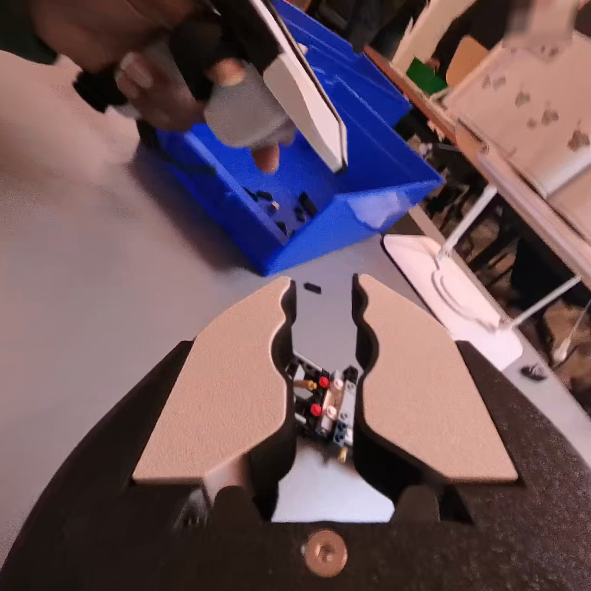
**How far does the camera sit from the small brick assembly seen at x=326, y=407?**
~23.7 cm

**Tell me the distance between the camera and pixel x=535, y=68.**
~36.8 cm

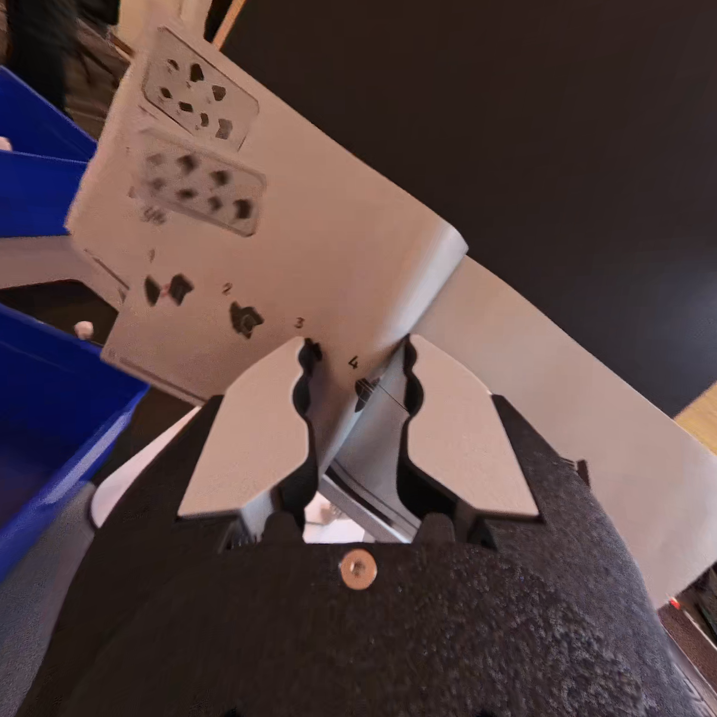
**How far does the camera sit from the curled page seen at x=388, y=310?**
~13.1 cm

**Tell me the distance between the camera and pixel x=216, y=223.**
~14.4 cm

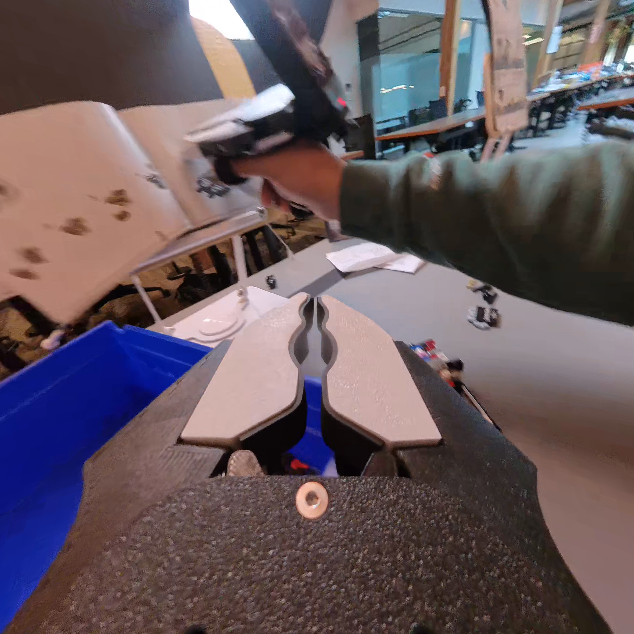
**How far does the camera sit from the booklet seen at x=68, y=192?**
~24.0 cm

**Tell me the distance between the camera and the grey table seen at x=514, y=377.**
~26.8 cm

